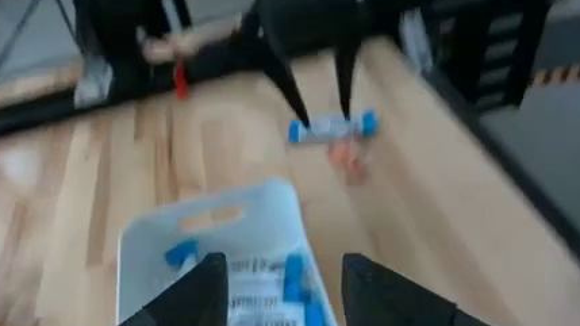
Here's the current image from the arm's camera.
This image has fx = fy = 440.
* **nearer the camera, the point at (x=311, y=267) or the point at (x=402, y=4):** The point at (x=311, y=267).
* **distant one of the point at (x=119, y=157), the point at (x=273, y=248):** The point at (x=119, y=157).
* **the point at (x=410, y=41) camera distance:** 57 centimetres.
